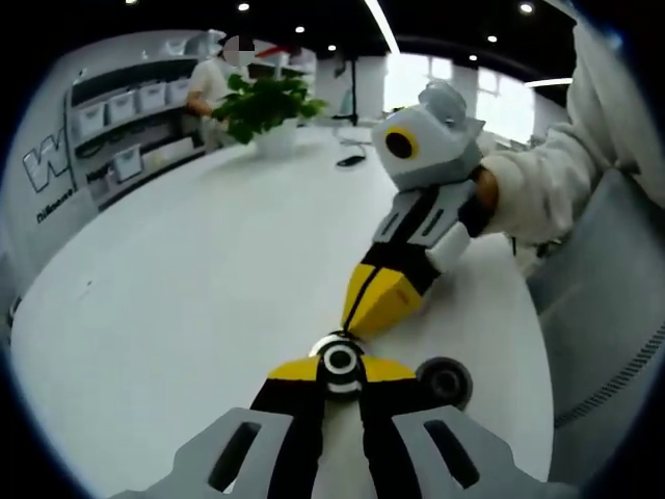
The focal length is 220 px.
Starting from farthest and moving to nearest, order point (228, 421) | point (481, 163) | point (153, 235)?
point (153, 235) → point (481, 163) → point (228, 421)

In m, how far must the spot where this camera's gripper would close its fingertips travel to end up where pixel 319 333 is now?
0.049

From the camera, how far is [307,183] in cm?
42.8

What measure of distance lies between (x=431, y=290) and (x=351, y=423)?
0.137 meters

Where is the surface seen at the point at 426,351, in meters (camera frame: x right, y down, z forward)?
(0.065, 0.070, 0.144)

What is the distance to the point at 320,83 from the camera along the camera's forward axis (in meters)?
3.956

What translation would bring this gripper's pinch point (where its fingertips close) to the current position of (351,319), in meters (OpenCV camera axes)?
(0.005, -0.019, 0.023)

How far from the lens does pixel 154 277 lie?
0.678 feet

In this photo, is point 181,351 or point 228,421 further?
point 181,351

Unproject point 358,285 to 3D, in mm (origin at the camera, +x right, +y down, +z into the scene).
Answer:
(15, 20, 154)

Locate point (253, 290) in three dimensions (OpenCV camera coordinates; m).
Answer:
(-0.079, 0.031, 0.196)

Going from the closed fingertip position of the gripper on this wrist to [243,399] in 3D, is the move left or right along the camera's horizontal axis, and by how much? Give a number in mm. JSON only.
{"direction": "left", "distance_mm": 65}

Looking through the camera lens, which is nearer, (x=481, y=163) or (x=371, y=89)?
(x=481, y=163)

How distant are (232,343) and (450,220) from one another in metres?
0.178

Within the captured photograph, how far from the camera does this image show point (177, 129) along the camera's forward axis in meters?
1.818

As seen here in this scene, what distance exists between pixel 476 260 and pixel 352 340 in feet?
0.613

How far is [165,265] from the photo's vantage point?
224 mm

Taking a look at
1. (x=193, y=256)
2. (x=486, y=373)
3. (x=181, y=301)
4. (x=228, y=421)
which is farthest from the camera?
(x=193, y=256)

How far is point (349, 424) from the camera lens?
0.347 ft

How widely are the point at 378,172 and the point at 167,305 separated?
0.485 m

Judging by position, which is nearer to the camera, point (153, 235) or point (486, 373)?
point (486, 373)

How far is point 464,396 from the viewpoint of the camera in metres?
0.097

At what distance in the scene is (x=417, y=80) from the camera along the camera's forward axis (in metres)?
3.546

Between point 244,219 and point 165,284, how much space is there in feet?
0.501

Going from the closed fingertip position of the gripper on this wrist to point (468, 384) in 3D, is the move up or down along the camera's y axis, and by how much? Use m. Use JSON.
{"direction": "down", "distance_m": 0.019}

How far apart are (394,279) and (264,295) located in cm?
12.0

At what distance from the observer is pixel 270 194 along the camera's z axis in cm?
38.4
